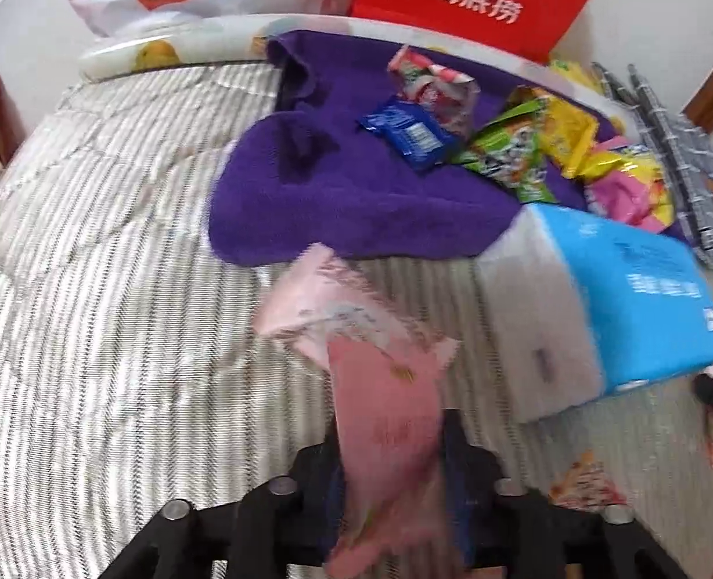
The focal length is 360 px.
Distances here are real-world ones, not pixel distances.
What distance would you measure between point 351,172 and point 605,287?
14.2cm

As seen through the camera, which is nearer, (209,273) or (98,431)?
(98,431)

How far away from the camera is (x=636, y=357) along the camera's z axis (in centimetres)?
10.4

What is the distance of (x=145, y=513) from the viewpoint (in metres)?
0.099

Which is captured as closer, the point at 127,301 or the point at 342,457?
the point at 342,457

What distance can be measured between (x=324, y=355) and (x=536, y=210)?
10.6 cm

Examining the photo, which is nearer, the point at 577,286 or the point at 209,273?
the point at 577,286

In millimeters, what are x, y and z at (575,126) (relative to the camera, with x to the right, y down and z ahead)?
(175, -143, 236)

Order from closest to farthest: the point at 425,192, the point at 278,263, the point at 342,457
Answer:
the point at 342,457, the point at 278,263, the point at 425,192

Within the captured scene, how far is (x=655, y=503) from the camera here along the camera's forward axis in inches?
4.93

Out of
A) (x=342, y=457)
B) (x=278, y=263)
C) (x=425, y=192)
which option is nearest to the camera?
(x=342, y=457)

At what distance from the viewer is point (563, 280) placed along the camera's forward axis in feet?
0.390

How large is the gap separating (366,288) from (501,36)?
1.129ft

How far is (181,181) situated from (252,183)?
0.076 meters

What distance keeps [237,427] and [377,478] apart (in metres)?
0.058

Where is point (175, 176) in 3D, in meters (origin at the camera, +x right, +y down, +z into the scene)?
(-0.108, -0.069, 0.185)

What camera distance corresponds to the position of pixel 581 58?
0.399m

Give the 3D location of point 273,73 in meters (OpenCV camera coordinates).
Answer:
(-0.075, -0.183, 0.258)

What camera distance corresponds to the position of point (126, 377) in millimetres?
126

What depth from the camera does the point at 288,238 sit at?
14.9 cm

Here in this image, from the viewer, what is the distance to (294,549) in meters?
0.060

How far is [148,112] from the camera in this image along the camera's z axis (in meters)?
0.215

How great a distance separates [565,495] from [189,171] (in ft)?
0.869
